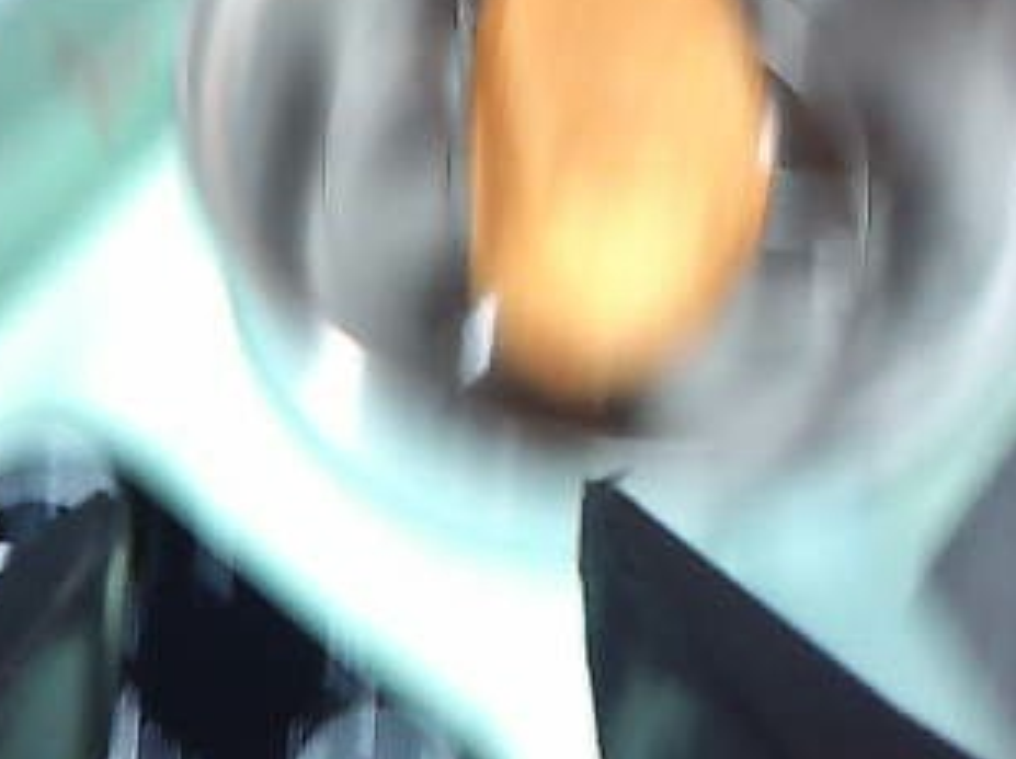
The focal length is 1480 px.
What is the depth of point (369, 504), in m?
0.291
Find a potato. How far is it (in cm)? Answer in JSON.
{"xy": [609, 133], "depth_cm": 25.0}
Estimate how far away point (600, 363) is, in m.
0.254
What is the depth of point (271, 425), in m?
0.313
